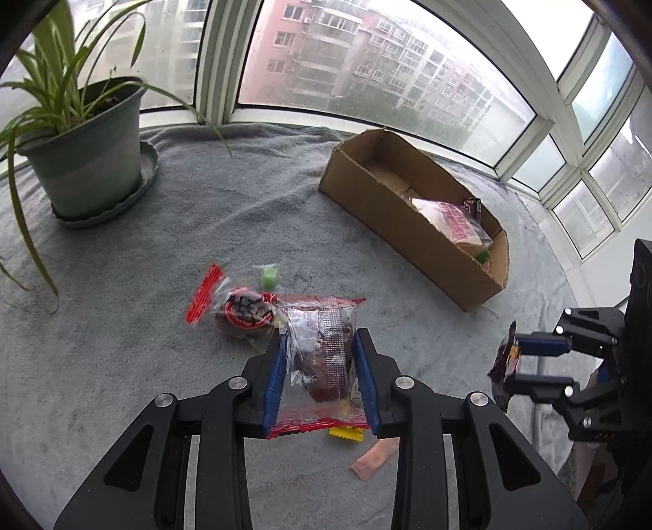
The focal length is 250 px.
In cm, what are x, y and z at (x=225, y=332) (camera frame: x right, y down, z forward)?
(-6.9, 4.4, 16.8)

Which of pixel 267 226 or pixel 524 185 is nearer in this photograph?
pixel 267 226

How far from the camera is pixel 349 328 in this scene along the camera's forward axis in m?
0.107

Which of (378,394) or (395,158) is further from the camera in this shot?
(395,158)

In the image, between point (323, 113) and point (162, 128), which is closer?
point (162, 128)

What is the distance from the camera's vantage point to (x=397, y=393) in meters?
0.066

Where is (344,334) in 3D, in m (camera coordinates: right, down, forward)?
(0.010, 0.027, 0.104)

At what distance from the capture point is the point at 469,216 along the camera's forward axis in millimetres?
311

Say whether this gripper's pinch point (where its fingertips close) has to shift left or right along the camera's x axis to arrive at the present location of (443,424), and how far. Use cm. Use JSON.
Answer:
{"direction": "right", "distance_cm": 3.7}

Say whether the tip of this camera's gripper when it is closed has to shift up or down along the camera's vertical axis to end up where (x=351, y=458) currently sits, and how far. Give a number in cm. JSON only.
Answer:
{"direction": "down", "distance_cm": 10.9}

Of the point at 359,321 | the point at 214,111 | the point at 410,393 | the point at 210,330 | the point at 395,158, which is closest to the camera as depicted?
the point at 410,393

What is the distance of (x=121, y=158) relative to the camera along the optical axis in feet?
0.520

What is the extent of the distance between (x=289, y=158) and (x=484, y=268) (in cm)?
31.7

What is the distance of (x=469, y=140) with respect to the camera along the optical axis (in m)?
0.534

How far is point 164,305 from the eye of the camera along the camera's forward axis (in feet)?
0.555

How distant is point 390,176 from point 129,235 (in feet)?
1.189

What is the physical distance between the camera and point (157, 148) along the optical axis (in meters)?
0.250

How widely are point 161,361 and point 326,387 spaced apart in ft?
0.432

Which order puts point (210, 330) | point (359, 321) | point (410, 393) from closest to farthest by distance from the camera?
1. point (410, 393)
2. point (210, 330)
3. point (359, 321)

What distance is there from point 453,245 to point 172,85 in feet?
1.431

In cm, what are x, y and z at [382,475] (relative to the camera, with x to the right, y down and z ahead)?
(4.9, 16.5, 14.8)

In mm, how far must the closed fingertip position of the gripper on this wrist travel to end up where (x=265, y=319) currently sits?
50

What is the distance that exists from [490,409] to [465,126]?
2.243ft

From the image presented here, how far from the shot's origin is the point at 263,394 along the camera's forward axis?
0.229 feet

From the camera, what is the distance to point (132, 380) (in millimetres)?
131

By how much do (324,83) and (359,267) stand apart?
1.064ft

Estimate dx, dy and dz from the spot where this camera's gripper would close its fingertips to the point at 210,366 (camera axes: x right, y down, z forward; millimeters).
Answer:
(-80, 34, 29)
